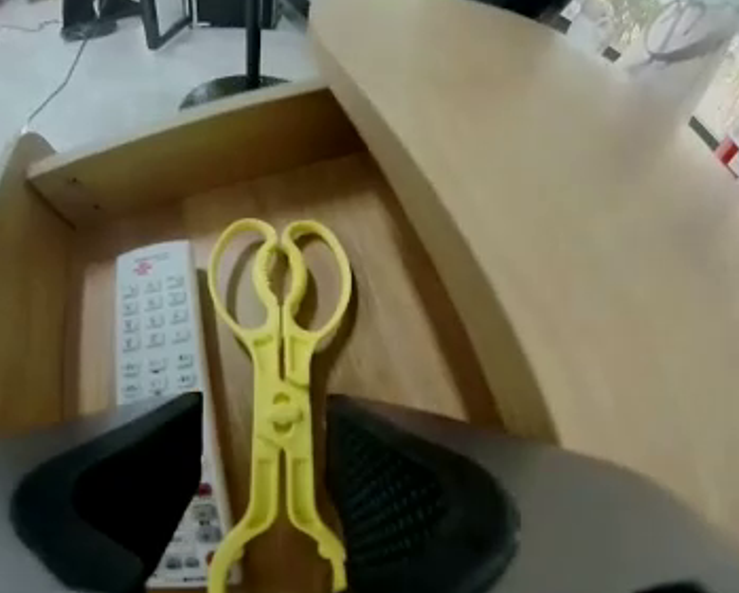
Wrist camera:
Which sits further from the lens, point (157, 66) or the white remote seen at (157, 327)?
point (157, 66)

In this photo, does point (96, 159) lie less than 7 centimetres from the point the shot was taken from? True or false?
False

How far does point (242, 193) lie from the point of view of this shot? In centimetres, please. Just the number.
21.3

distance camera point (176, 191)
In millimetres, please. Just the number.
196

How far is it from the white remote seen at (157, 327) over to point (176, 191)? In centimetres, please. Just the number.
11.2

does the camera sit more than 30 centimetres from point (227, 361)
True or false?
False

